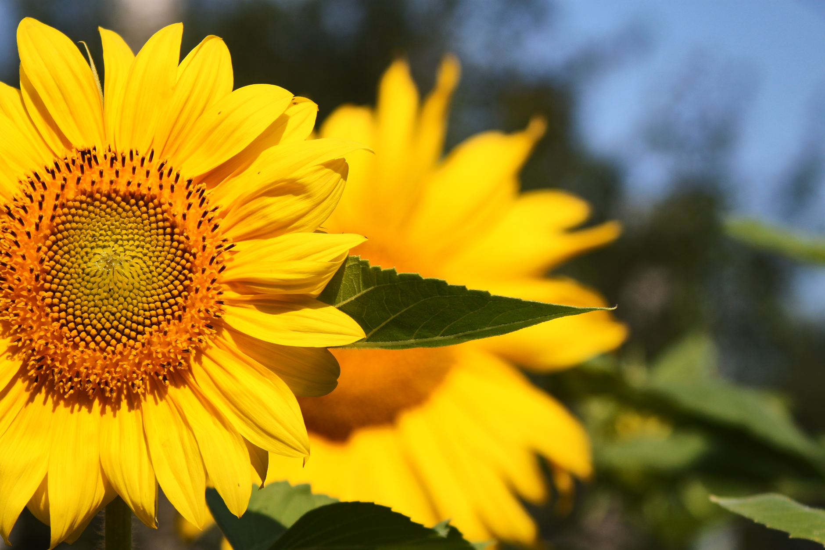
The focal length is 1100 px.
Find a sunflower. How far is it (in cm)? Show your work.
Pixel: (475, 385)
Edge pixels: (449, 58), (468, 537)
Apparent span = √((468 - 449)² + (537 - 58)²) = 479 px
Actual span ≈ 18.5 cm
Distance = focal length × actual span / apparent span = 1100 × 18.5 / 479 = 42.5 cm
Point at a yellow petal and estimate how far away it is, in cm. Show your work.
Pixel: (532, 239)
Edge pixels: (443, 268), (616, 222)
Apparent span = √((616 - 443)² + (268 - 222)²) = 179 px
Actual span ≈ 7.2 cm
Distance = focal length × actual span / apparent span = 1100 × 7.2 / 179 = 44.2 cm
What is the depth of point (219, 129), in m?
0.243
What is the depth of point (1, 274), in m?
0.240
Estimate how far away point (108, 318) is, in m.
0.247
